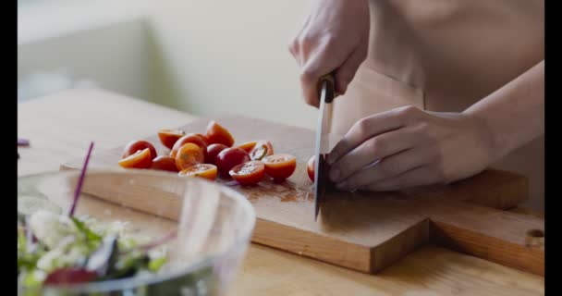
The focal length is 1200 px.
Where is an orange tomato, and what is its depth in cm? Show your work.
Pixel: (201, 171)
Opposite edges: (180, 171), (216, 171)
Span in the image = 216 − 180 = 36 px
Physical span ≈ 3.5 cm
Distance from the camera = focal length × physical span / span in the image = 1200 × 3.5 / 36 = 116.7 cm
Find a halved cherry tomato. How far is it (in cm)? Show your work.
Pixel: (248, 172)
Opposite edges: (230, 176), (264, 169)
Span in the image = √((264 − 230)² + (176 − 169)²) = 35 px
Physical span ≈ 3.4 cm
Distance from the camera = focal length × physical span / span in the image = 1200 × 3.4 / 35 = 116.6 cm
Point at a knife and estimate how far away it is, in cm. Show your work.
Pixel: (322, 138)
Opposite edges: (314, 219), (327, 75)
Span in the image = √((327 − 314)² + (219 − 75)²) = 145 px
Physical span ≈ 13.3 cm
Distance from the camera = focal length × physical span / span in the image = 1200 × 13.3 / 145 = 110.1 cm
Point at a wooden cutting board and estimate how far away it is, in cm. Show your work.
Pixel: (372, 212)
Opposite edges: (65, 164), (542, 241)
Span in the image = √((542 − 65)² + (241 − 164)²) = 483 px
Physical span ≈ 43.6 cm
Distance from the camera = focal length × physical span / span in the image = 1200 × 43.6 / 483 = 108.3 cm
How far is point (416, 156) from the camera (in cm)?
113.0
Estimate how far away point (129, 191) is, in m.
0.891
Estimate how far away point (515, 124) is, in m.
1.159
